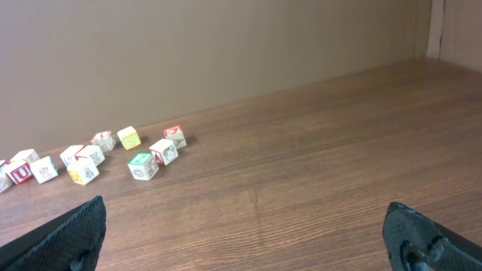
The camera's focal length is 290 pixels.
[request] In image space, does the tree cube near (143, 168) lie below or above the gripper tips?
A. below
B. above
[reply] B.
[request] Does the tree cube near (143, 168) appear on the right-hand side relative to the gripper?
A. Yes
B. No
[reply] B.
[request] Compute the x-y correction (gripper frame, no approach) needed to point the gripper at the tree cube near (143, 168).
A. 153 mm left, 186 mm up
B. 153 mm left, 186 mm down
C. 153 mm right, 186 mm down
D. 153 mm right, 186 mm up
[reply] B.
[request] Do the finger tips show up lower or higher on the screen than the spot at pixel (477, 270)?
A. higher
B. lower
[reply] A.
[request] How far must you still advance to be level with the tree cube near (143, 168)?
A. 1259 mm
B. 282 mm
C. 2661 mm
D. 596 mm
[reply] B.
